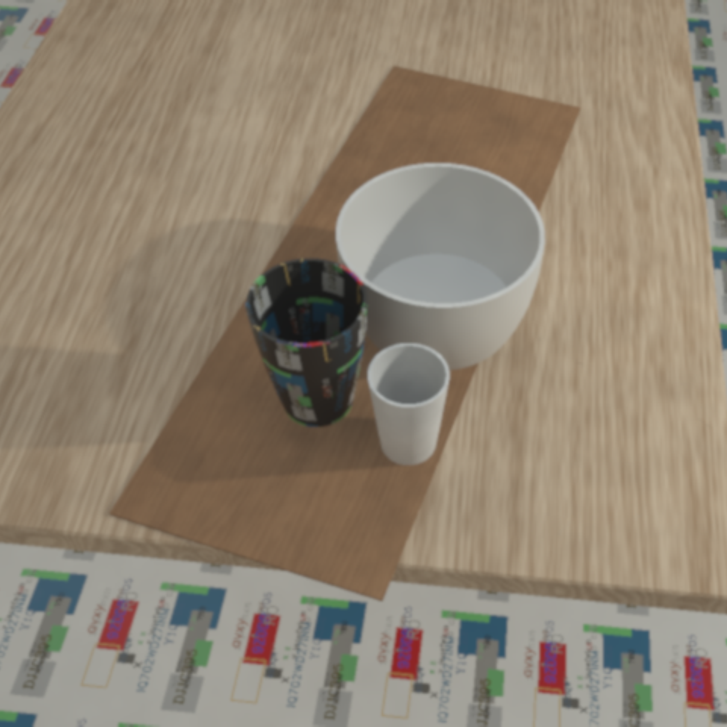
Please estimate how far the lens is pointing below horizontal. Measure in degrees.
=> 51°.
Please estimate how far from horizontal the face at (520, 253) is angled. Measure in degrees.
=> 80°.
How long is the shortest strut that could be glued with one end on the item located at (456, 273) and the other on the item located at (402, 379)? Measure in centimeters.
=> 2.9 centimeters.
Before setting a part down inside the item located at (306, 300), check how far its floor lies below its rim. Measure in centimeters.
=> 11.4 centimeters.
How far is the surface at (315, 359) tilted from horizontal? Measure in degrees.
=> 85°.
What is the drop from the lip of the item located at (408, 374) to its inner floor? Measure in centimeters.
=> 7.7 centimeters.
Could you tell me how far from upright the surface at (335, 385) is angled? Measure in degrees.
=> 8°.
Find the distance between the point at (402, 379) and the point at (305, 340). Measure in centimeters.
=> 9.2 centimeters.
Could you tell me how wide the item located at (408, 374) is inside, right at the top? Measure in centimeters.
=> 5.4 centimeters.
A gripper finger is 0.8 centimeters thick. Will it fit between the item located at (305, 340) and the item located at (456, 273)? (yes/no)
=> Yes.
